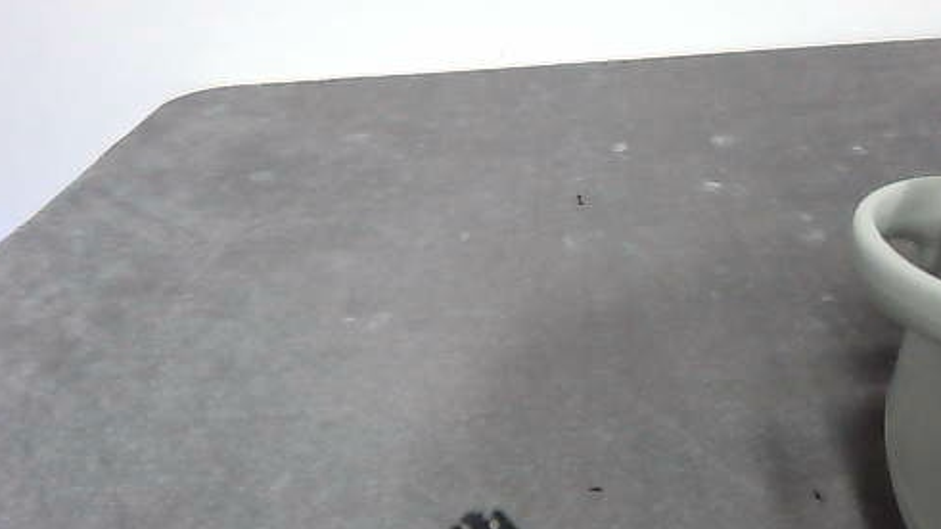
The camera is 20.9 cm above the table.
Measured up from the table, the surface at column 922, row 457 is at 5.1 cm.
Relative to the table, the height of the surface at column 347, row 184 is 0.0 cm.
